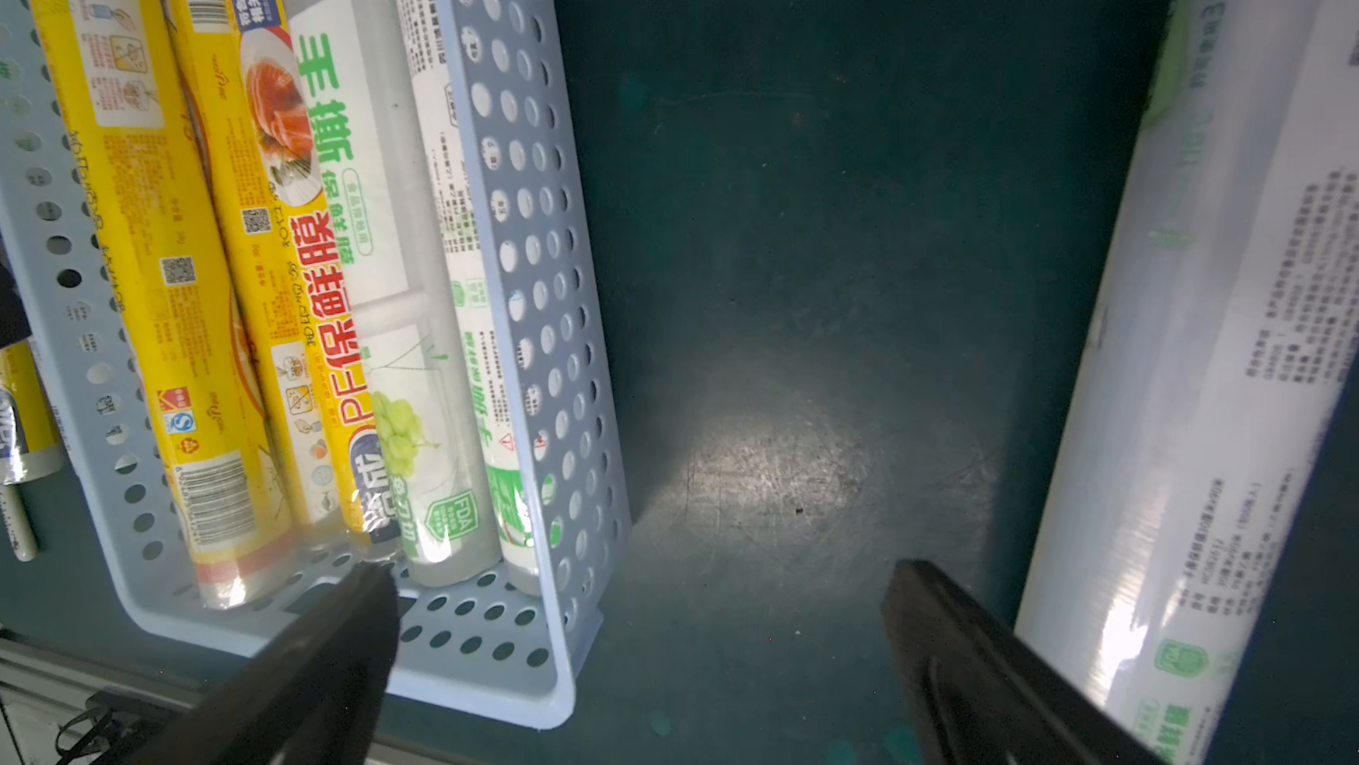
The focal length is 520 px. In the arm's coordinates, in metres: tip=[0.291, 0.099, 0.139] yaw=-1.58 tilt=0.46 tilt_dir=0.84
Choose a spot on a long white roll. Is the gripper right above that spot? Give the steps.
Long white roll: pixel (1204, 372)
Where the gripper would land: (747, 383)
Error right in the picture ≈ 0.119 m
Error up in the picture ≈ 0.029 m
Picture right, in the arm's axes = (cos(yaw), sin(yaw)) = (cos(-1.58), sin(-1.58)) = (-0.009, -1.000)
Picture up, in the arm's axes = (-sin(yaw), cos(yaw)) = (1.000, -0.009)
Move = error right * picture right + error up * picture up = 0.119 * (-0.009, -1.000) + 0.029 * (1.000, -0.009) = (0.028, -0.119) m
New position = tip + move = (0.291, 0.099) + (0.028, -0.119) = (0.319, -0.020) m
Distance to move = sqrt(0.028^2 + (-0.119)^2) = 0.122 m
Lined up (within 0.02 m)? 0.122 >= 0.02, so no
